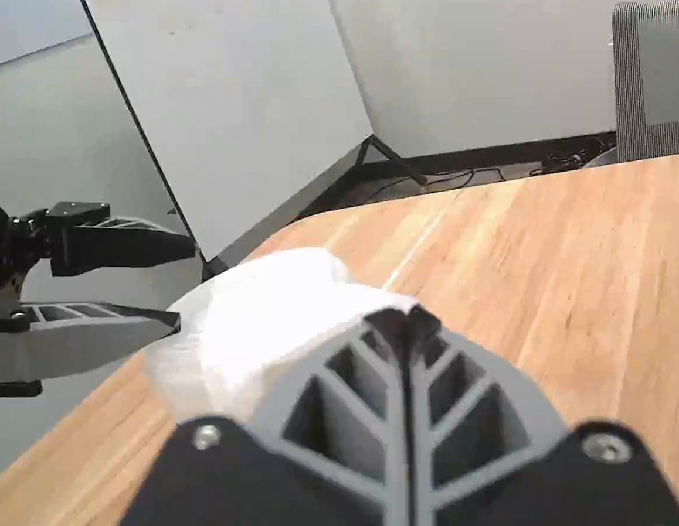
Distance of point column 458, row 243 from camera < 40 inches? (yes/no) yes
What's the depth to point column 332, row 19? about 258.4 centimetres
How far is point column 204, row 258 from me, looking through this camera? about 205.1 centimetres
